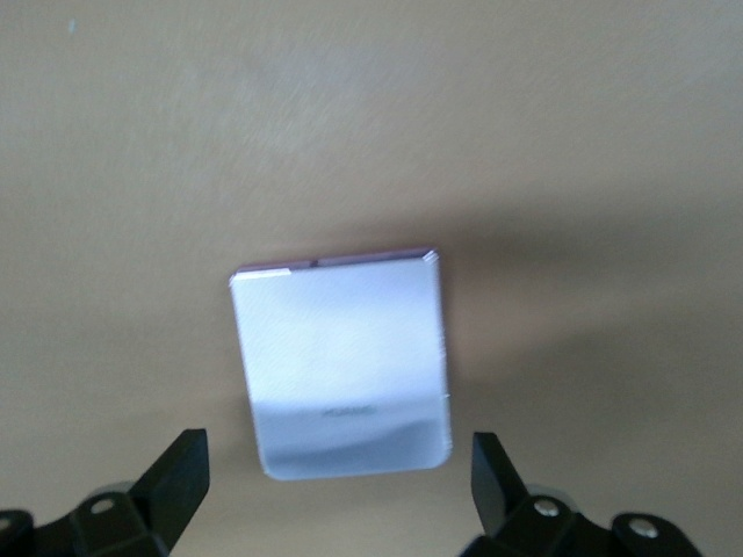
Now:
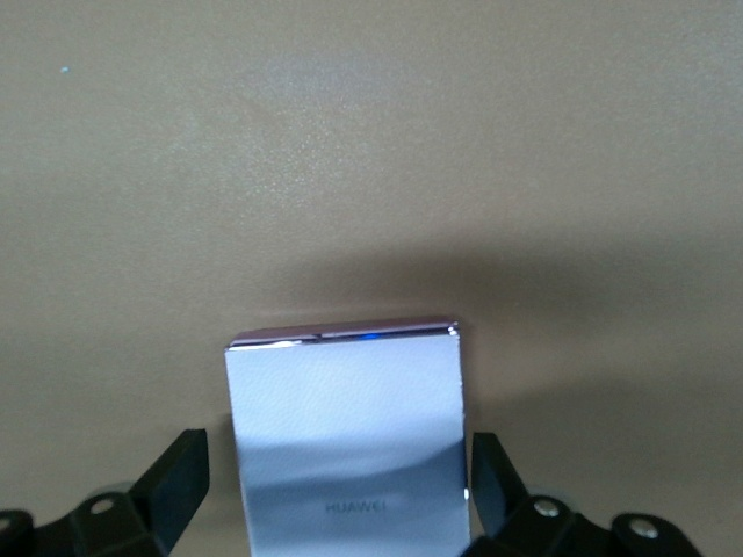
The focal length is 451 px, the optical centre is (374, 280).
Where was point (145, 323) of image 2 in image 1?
[158, 260]
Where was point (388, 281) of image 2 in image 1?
[374, 216]
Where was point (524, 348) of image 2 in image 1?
[496, 274]
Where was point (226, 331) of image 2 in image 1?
[231, 266]
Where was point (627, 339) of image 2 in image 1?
[587, 264]
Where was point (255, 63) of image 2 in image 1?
[248, 16]
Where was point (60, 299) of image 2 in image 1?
[80, 241]
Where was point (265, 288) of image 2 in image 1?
[264, 225]
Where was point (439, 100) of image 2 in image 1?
[417, 48]
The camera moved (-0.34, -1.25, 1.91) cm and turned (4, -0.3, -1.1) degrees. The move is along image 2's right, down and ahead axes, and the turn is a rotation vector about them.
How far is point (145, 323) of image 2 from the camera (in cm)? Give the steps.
In image 1: (158, 260)
Lens distortion: small
Corrected for the turn = (158, 260) rotated by (-4, 0.3, 1.1) degrees = (161, 287)
Parallax in y = 287 - 323 = -36 px
Pixels from centre = 287 - 280 = 7 px
Depth = (focal length × move down - pixels from centre × move ahead) / parallax = (451 × (-1.25) - 7 × 1.91) / (-36) = (-563.75 - 13.37) / (-36) = -577.12 / (-36) = 16.0 cm
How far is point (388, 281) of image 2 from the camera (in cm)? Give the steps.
In image 1: (374, 216)
Lens distortion: small
Corrected for the turn = (374, 216) rotated by (-4, 0.3, 1.1) degrees = (377, 248)
Parallax in y = 248 - 281 = -33 px
Pixels from centre = 248 - 280 = -32 px
Depth = (focal length × move down - pixels from centre × move ahead) / parallax = (451 × (-1.25) - (-32) × 1.91) / (-33) = (-563.75 - (-61.12)) / (-33) = -502.63 / (-33) = 15.2 cm
